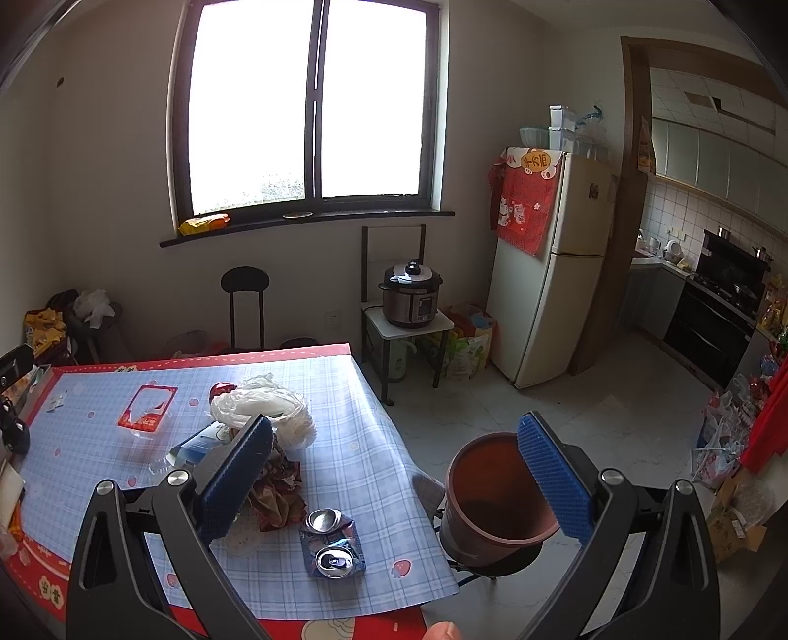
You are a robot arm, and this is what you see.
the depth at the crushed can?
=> 13.9 inches
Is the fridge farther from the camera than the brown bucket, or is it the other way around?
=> the fridge
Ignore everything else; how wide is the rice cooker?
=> 10.7 inches
